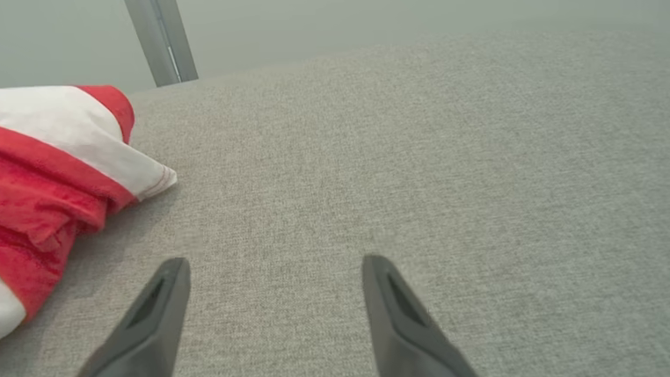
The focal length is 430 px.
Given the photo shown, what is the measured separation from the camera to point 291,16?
691mm

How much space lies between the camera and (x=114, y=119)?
208 mm

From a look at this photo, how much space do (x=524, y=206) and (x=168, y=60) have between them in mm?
634

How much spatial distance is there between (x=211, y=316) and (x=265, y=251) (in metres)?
0.041

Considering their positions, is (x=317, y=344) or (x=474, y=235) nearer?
(x=317, y=344)

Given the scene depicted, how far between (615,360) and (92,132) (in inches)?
8.93

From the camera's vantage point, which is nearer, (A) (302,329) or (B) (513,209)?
(A) (302,329)

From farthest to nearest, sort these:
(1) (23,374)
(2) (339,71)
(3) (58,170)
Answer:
1. (2) (339,71)
2. (3) (58,170)
3. (1) (23,374)

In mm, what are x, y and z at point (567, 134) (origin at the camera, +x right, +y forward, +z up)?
(124, 262, 28)

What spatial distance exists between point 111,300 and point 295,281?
0.086 metres

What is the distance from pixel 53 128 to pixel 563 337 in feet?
0.734

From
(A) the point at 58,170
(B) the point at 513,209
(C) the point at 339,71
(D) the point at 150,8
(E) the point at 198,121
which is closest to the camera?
(A) the point at 58,170

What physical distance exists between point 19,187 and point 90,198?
0.032 meters

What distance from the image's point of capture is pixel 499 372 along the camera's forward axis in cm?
15.4

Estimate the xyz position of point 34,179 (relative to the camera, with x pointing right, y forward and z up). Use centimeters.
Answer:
(-13.2, 17.4, 0.5)

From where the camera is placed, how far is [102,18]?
25.04 inches

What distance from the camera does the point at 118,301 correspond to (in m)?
0.180

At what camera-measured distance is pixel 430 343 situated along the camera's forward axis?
0.258 ft

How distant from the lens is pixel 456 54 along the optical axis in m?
0.371

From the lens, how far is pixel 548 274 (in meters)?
0.185

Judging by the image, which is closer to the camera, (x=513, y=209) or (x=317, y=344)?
(x=317, y=344)

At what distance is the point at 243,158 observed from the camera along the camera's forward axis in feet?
0.867

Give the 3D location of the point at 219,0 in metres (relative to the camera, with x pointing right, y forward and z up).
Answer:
(-0.174, 0.662, 0.283)
